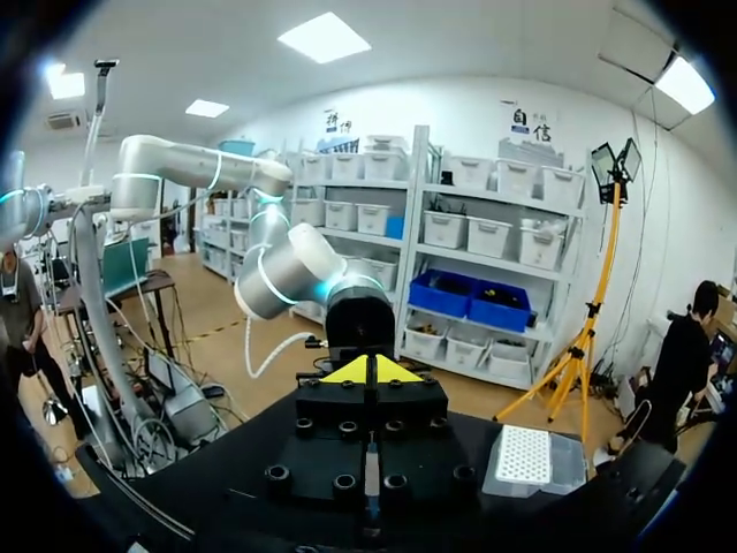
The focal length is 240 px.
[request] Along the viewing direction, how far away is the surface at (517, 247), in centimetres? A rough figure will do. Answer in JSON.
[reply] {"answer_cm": 146}
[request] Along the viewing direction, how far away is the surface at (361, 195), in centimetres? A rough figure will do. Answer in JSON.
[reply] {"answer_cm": 231}
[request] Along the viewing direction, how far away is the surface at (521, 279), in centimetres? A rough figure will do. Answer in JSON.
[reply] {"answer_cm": 179}
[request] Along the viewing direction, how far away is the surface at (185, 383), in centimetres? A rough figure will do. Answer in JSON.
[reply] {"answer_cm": 82}
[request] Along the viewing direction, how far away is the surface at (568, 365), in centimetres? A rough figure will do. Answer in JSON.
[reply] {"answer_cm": 110}
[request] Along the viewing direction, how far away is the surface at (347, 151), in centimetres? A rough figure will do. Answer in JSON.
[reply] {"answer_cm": 237}
